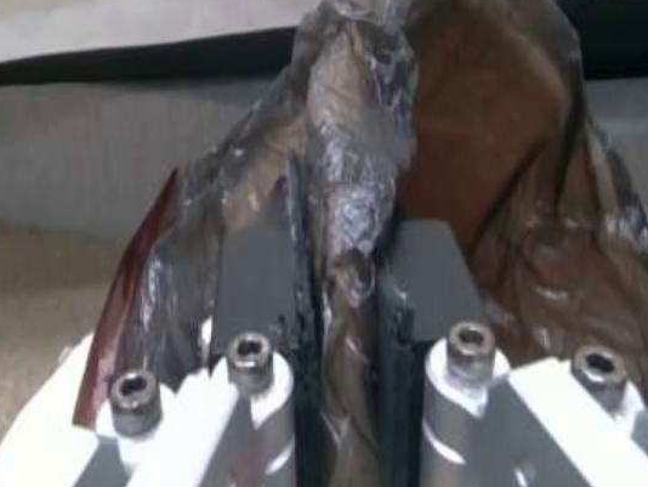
Prompt: farther from camera: point <183, 255> or point <129, 135>?
Response: Point <129, 135>.

Prompt: Estimate the distance from the camera to point <426, 374>.
Response: About 0.100 meters.

Prompt: For this image, determine the depth of point <121, 157>.
Response: About 0.605 meters.

Prompt: Would you say point <265, 147> or point <609, 114> is farther from the camera?
Response: Point <609, 114>.

Prompt: How far back from the lens is point <509, 403>?
Response: About 0.089 meters.

